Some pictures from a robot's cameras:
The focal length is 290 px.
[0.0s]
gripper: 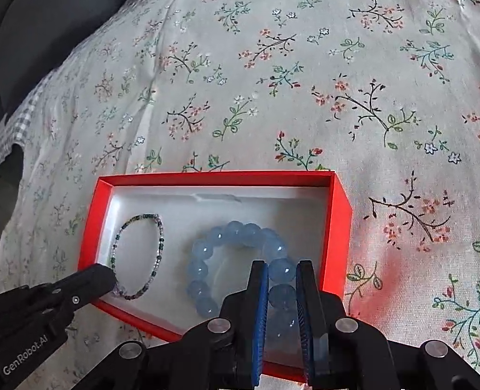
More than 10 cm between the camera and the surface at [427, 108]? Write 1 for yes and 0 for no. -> 1
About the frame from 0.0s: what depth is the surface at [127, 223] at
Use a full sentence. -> From the lens, the surface at [127, 223] is about 20.1 cm away.
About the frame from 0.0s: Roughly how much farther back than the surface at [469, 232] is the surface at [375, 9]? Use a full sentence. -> Relative to the surface at [469, 232], the surface at [375, 9] is further back by 9.2 cm.
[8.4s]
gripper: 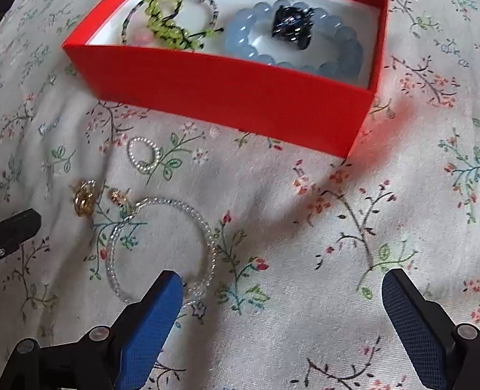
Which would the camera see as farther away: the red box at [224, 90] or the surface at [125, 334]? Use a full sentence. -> Of the pair the red box at [224, 90] and the surface at [125, 334], the one farther out is the red box at [224, 90].
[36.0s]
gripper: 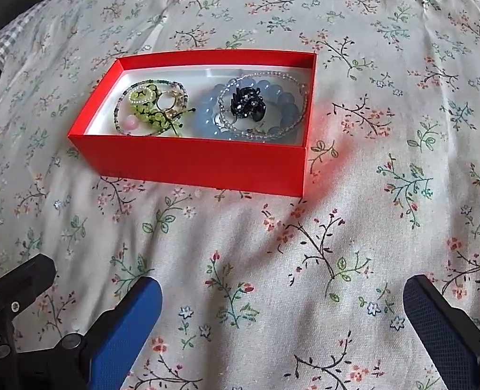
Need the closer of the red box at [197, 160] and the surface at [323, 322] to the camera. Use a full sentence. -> Of the two, the red box at [197, 160] and the surface at [323, 322], the one nearest the camera is the surface at [323, 322].
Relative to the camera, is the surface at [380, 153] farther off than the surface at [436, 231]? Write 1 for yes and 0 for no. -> 1
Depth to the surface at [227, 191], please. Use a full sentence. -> The estimated depth of the surface at [227, 191] from the camera is 21.2 cm.
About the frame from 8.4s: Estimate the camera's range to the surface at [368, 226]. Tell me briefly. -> The surface at [368, 226] sits 13.4 cm from the camera.
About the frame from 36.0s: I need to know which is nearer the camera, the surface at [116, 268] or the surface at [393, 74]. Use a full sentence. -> Looking at the surface at [116, 268] and the surface at [393, 74], the camera sits closer to the surface at [116, 268].
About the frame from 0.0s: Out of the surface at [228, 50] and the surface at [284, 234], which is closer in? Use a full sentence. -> From the camera's viewpoint, the closer of the surface at [228, 50] and the surface at [284, 234] is the surface at [284, 234].
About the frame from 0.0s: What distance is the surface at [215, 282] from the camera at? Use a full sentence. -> The picture puts the surface at [215, 282] at a depth of 15.0 cm.
